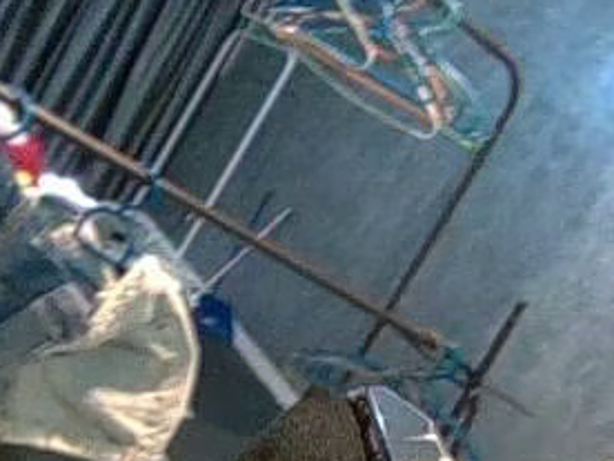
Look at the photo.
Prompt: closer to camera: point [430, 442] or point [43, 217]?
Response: point [430, 442]

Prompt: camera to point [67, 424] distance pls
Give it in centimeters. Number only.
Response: 103

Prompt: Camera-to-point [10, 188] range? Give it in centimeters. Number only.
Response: 96

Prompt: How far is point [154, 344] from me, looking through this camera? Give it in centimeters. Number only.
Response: 106

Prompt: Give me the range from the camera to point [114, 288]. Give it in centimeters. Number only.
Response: 105

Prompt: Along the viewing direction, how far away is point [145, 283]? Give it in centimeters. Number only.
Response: 105

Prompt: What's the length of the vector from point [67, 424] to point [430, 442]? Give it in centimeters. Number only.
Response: 100

